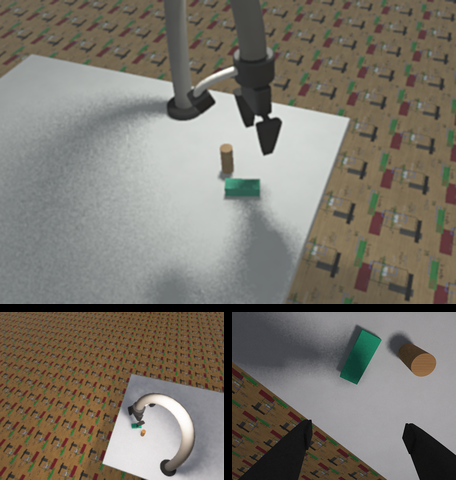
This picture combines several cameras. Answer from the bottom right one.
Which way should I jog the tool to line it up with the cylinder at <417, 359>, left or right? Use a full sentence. For alignment with the cylinder at <417, 359>, the direction of travel is right.
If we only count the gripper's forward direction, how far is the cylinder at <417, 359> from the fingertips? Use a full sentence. Depth-wise, along the approach, the cylinder at <417, 359> lies in front of the fingers by 2.4 in.
